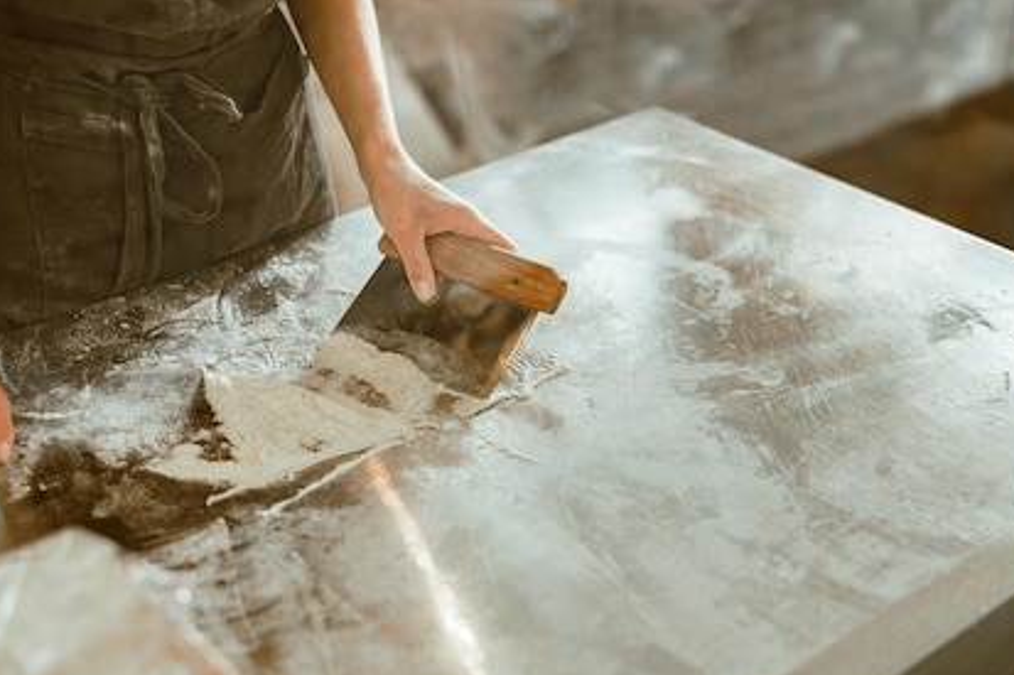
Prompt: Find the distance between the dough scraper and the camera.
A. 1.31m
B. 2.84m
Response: A

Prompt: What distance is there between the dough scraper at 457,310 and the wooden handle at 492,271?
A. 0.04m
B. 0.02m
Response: A

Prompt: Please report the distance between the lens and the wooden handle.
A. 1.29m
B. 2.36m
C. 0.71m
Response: A

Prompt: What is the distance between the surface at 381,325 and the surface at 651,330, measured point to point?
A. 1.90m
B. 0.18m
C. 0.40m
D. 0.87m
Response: B

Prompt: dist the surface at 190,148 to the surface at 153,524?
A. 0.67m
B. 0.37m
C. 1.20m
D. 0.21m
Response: B

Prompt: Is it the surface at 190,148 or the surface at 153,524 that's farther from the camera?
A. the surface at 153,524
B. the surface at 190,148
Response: B

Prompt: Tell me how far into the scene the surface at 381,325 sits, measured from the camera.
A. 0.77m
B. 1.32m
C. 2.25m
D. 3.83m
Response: B

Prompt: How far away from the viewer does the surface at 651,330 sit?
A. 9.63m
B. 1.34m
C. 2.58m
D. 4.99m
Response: B

